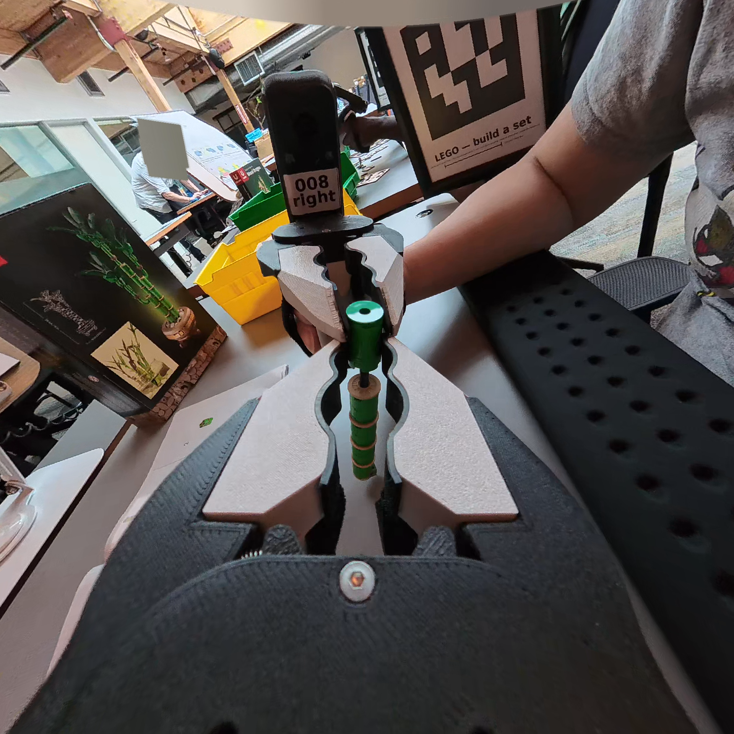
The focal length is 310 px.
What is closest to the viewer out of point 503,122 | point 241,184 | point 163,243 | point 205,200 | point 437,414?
point 437,414

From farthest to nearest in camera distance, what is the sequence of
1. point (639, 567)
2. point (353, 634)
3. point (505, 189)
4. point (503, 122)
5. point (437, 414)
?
point (503, 122) > point (505, 189) > point (639, 567) > point (437, 414) > point (353, 634)

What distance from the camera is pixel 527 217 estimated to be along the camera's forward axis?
30.3 cm

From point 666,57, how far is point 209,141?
1.52 metres

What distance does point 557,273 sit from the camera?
0.965ft

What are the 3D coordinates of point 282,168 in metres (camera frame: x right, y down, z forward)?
(-0.057, -0.133, 0.207)

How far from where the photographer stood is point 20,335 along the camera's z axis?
324mm

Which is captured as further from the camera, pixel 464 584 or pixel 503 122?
pixel 503 122

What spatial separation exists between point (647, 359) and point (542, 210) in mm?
182

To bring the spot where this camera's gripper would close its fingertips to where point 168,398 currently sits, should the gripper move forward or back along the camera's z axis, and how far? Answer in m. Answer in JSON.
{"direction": "forward", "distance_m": 0.274}

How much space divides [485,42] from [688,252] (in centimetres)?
44.0

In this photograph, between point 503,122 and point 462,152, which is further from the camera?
point 462,152

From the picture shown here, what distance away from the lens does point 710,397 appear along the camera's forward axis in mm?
170

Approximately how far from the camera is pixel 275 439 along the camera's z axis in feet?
0.27

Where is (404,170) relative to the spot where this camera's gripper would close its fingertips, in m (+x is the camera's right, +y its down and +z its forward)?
(0.102, -0.516, 0.679)

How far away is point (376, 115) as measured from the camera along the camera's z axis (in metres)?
1.53

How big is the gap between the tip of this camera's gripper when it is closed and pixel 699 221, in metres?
0.24

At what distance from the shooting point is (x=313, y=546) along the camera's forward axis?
0.22 meters

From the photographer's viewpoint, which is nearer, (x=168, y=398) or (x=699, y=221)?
(x=699, y=221)

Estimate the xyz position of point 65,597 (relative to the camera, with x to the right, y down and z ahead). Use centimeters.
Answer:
(-26.5, 20.3, 27.0)

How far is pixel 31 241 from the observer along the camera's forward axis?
12.83 inches

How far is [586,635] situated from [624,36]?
0.35m

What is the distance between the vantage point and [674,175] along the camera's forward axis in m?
1.60

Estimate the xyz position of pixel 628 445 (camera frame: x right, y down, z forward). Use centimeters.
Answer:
(14.5, 4.3, 17.0)

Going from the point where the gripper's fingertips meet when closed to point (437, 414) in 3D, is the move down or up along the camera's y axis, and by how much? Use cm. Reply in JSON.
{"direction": "down", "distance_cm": 2.8}

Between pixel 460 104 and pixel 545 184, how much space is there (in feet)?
1.03

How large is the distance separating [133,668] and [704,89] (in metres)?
0.33
